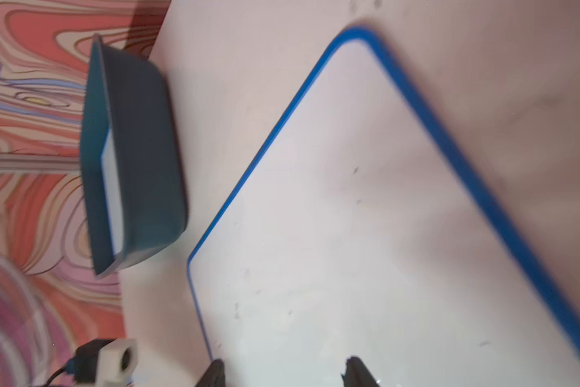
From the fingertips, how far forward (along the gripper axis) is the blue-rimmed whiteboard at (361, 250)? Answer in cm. 6.8cm
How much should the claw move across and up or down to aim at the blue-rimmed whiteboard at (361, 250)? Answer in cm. right 4.0cm and up 0.4cm
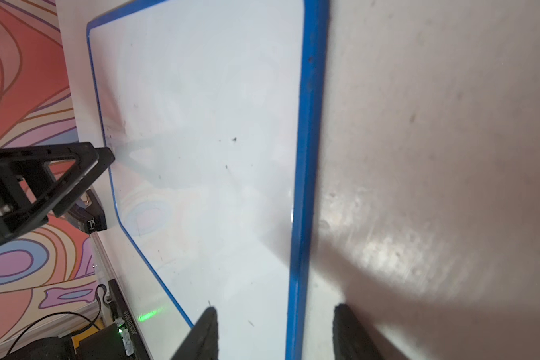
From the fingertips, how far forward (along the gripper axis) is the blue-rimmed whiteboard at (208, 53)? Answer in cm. 6.5cm
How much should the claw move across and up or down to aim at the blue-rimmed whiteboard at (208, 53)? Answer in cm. left 3.3cm and up 7.7cm
